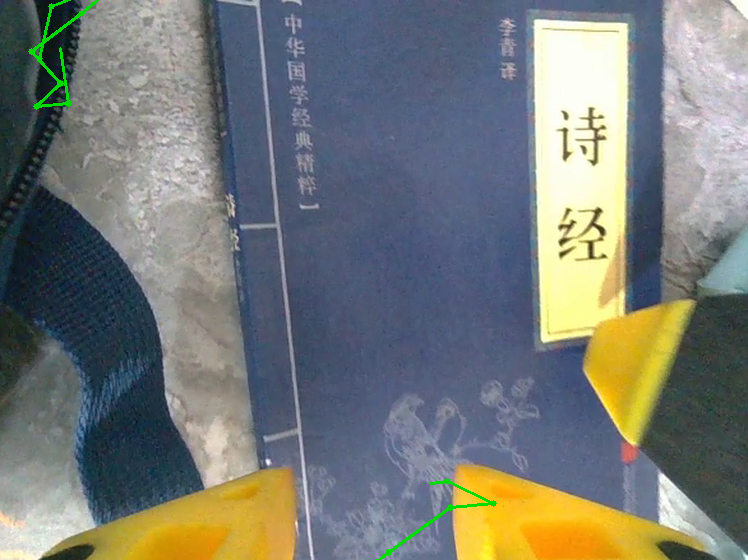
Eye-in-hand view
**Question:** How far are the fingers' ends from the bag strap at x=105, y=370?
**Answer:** 6.2 centimetres

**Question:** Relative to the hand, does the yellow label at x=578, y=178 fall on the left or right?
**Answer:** right

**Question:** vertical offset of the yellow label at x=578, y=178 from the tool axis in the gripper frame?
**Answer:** up: 4.2 centimetres

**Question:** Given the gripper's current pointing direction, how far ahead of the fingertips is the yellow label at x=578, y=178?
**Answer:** 8.1 centimetres

